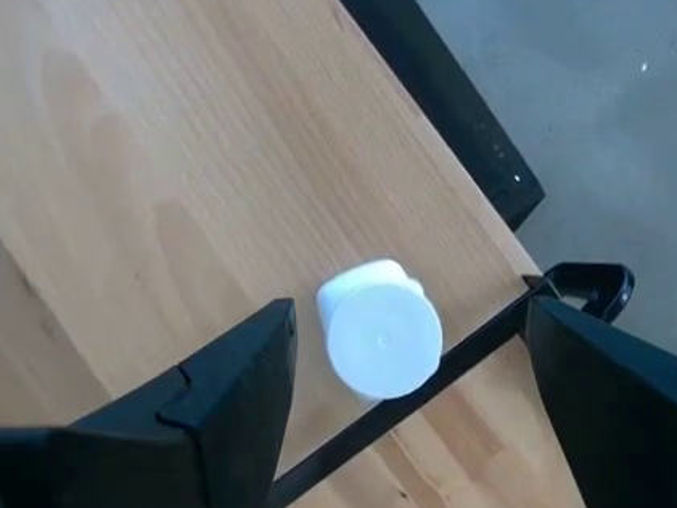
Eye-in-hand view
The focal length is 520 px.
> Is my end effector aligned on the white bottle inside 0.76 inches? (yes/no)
no
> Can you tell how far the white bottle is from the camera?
roughly 6.8 inches
